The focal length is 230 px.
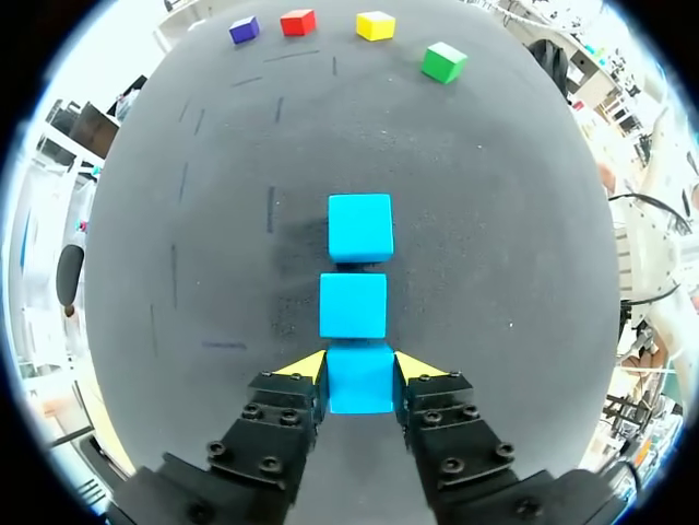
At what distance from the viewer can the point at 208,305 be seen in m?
0.128

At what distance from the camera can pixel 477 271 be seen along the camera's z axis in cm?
13.6

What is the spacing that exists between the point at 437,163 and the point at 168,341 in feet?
0.782

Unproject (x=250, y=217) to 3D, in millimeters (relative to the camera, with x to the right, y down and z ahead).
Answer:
(-71, -33, 135)

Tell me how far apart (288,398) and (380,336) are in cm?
5.0

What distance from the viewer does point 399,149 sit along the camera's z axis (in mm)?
142

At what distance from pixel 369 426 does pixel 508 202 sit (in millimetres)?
185

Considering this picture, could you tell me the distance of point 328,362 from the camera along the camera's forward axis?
0.092 meters

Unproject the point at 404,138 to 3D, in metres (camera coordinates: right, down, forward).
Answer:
(0.032, -0.092, 0.144)

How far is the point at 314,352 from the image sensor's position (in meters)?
0.128

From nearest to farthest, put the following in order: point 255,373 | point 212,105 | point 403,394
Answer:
point 403,394, point 255,373, point 212,105

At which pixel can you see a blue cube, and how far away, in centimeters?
[360, 381], 9.1 centimeters

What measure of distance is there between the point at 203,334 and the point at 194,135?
171 millimetres

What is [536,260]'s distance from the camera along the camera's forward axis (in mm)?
138

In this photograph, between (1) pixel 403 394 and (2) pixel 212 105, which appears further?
(2) pixel 212 105

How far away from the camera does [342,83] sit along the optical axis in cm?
14.9

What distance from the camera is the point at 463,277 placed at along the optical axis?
13.5 centimetres

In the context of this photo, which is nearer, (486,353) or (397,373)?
(397,373)
